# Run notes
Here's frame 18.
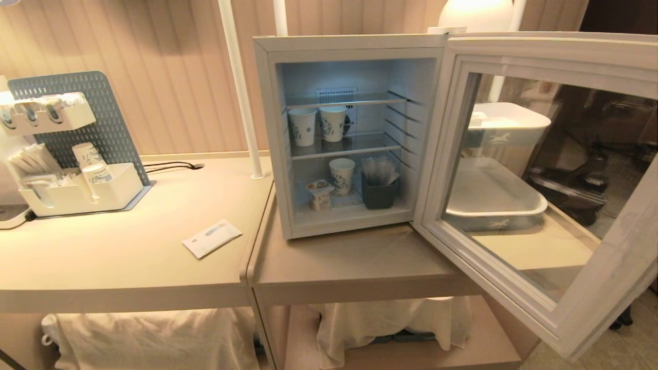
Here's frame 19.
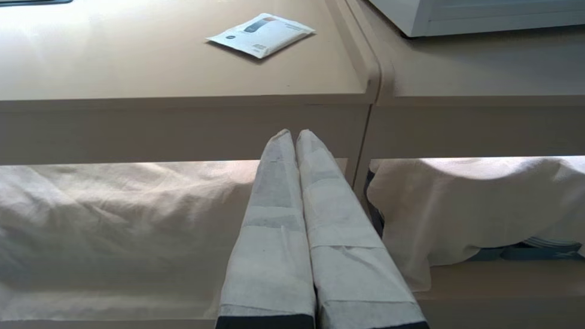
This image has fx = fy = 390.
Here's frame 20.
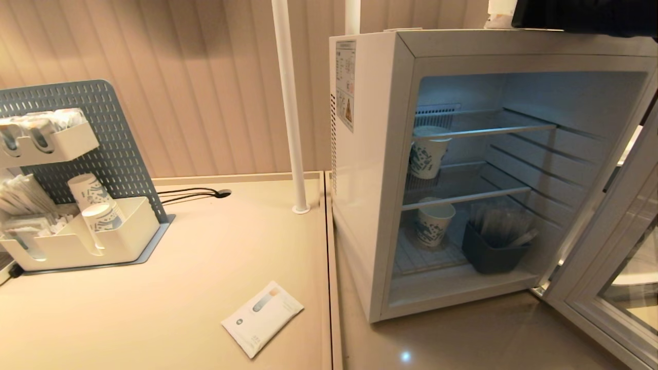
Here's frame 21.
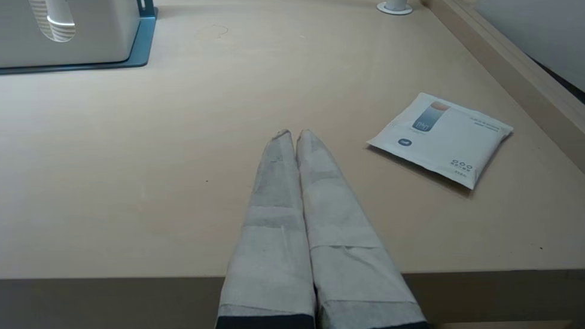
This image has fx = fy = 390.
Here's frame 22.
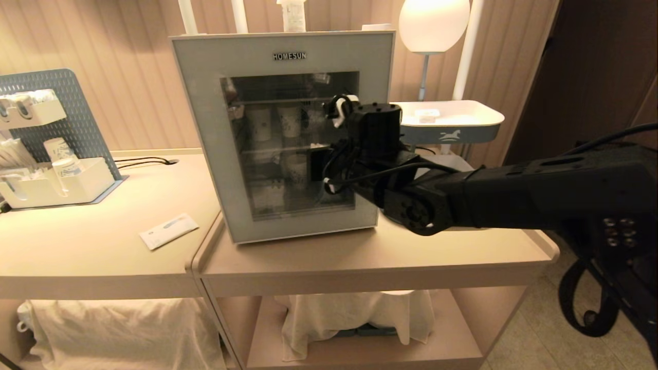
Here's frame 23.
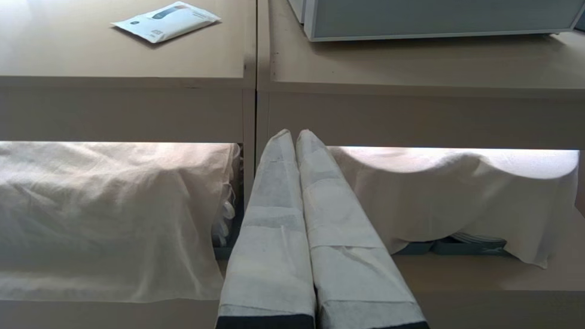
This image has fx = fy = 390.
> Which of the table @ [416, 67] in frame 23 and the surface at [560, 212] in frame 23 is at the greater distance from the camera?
The surface at [560, 212] in frame 23
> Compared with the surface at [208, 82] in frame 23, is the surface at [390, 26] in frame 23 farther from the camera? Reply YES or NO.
YES
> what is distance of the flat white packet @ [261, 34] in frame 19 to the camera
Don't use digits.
Fifty-five centimetres
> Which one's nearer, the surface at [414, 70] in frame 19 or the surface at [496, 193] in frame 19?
The surface at [414, 70] in frame 19
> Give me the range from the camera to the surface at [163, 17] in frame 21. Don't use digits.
Sixty centimetres
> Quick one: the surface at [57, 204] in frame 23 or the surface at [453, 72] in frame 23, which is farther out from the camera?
The surface at [57, 204] in frame 23
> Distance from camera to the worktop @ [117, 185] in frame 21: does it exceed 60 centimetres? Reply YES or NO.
NO
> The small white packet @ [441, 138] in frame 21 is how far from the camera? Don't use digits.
Thirty-nine centimetres
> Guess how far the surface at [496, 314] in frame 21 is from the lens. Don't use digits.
Thirty-four centimetres
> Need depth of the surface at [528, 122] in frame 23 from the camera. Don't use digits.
Fifty-four centimetres
